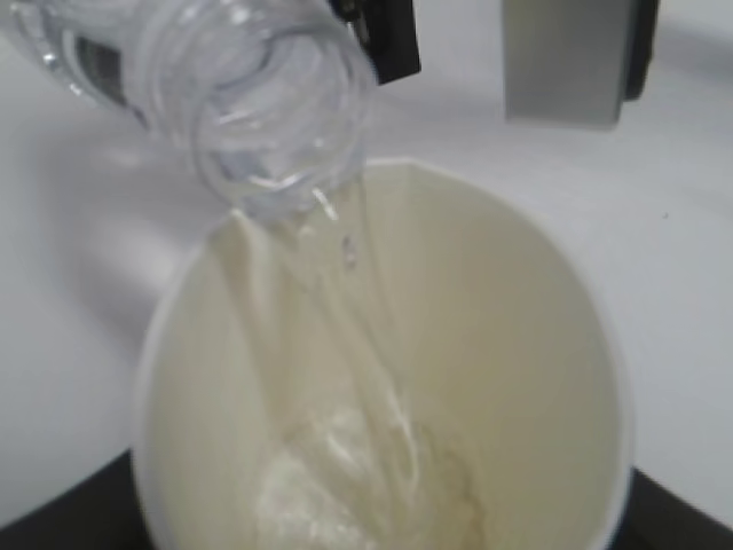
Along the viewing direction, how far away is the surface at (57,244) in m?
0.254
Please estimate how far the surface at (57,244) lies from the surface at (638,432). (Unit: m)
0.248
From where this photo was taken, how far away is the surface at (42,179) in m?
0.280
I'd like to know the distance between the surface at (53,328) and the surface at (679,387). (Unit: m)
0.240
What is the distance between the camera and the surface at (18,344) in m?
0.223
